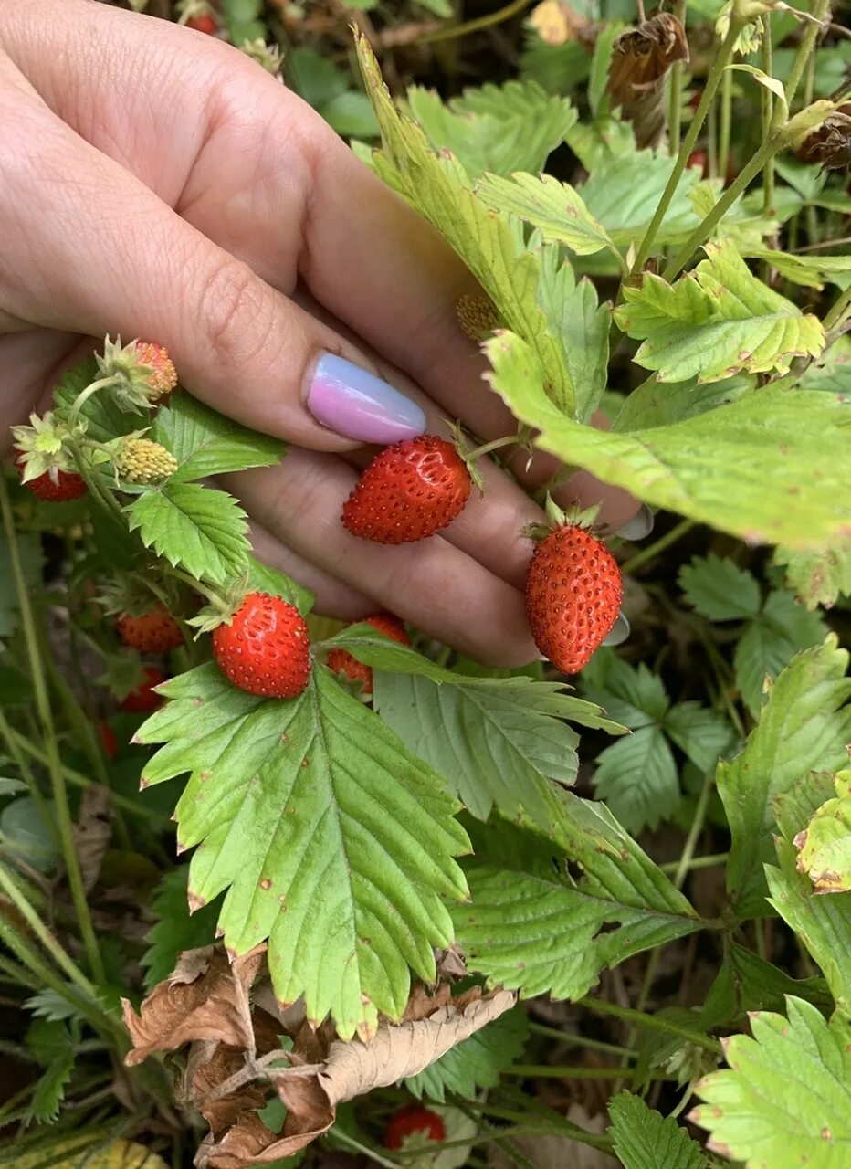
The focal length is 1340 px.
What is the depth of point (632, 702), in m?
0.268
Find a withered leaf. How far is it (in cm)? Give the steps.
Position in the image: (195, 1005)
Opposite edges: (124, 1060), (262, 960)
Apparent size = √((262 − 124)² + (1060 − 960)²) = 170 px
Real size ≈ 2.4 cm
Distance = focal length × real size ÷ apparent size = 1340 × 2.4 ÷ 170 = 18.9 cm
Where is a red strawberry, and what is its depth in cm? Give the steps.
Position in the image: (572, 596)
Opposite edges: (568, 672), (574, 525)
Apparent size = √((574 − 568)² + (672 − 525)²) = 147 px
Real size ≈ 2.1 cm
Distance = focal length × real size ÷ apparent size = 1340 × 2.1 ÷ 147 = 19.1 cm
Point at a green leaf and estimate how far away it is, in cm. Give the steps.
Position in the image: (467, 229)
Opposite edges: (358, 44), (572, 408)
Apparent size = √((572 − 358)² + (408 − 44)²) = 422 px
Real size ≈ 5.6 cm
Distance = focal length × real size ÷ apparent size = 1340 × 5.6 ÷ 422 = 17.8 cm
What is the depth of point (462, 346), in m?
0.209
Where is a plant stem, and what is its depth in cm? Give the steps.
Position in the image: (688, 141)
Opposite edges: (635, 271), (738, 19)
Apparent size = √((738 − 635)² + (271 − 19)²) = 272 px
Real size ≈ 3.5 cm
Distance = focal length × real size ÷ apparent size = 1340 × 3.5 ÷ 272 = 17.2 cm
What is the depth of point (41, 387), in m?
0.226
